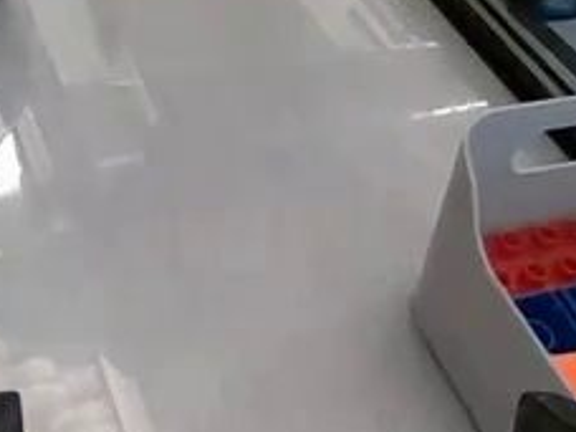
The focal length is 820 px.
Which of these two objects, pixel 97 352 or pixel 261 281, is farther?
pixel 261 281

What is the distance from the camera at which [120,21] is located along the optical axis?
1.470 ft

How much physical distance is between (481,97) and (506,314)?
20.7cm

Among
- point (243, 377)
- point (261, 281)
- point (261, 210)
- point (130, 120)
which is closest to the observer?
point (243, 377)

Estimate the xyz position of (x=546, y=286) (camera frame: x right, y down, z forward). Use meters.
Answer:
(0.098, 0.028, 0.326)

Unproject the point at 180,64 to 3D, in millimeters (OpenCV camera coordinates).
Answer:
(-56, -77, 429)

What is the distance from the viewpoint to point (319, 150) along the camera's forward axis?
399mm

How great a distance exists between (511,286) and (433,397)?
53 mm

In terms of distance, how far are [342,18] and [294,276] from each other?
0.660ft

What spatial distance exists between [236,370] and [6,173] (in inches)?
5.46

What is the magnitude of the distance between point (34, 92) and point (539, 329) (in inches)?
9.91

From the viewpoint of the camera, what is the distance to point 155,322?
0.308 m

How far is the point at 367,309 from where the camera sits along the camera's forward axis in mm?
332

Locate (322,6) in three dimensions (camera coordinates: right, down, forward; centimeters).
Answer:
(1.8, -12.0, 49.3)

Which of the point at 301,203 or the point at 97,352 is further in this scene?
the point at 301,203

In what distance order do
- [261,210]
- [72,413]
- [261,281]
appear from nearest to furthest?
[72,413] → [261,281] → [261,210]

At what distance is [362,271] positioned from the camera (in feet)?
1.138

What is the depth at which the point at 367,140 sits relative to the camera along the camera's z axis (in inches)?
16.12

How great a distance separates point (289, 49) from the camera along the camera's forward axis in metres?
0.456

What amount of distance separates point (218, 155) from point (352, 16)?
151mm

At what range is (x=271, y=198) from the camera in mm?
369

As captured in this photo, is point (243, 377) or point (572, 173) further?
point (572, 173)

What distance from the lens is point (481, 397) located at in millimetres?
290
